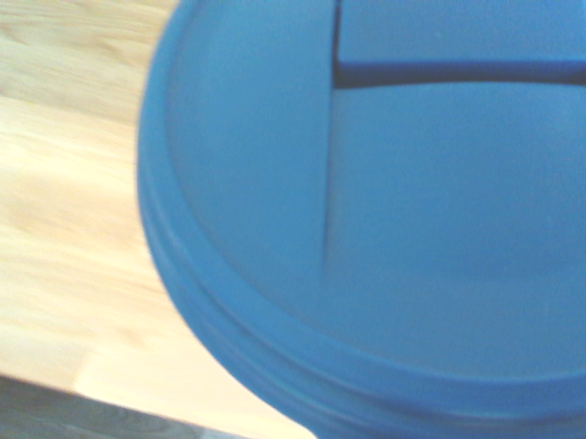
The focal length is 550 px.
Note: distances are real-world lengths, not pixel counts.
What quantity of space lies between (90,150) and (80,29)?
8.8 cm

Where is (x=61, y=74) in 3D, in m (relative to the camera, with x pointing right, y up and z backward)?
(-0.169, 0.107, -0.409)

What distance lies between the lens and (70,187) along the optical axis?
0.416m

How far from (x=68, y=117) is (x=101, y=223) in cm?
8.1

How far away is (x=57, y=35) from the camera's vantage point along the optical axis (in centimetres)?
40.7

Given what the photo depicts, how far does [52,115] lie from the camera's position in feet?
1.348

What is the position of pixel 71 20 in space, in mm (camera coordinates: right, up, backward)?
(-160, 146, -407)

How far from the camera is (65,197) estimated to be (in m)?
0.417

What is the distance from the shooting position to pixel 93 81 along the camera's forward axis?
409 mm

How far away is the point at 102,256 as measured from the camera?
1.386ft

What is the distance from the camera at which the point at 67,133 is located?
412 millimetres

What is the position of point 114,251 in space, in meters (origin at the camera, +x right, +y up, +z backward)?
(-0.134, -0.024, -0.422)

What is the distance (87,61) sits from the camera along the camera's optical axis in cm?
40.9

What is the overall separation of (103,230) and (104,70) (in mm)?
118

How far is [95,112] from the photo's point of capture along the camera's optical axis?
41.1cm
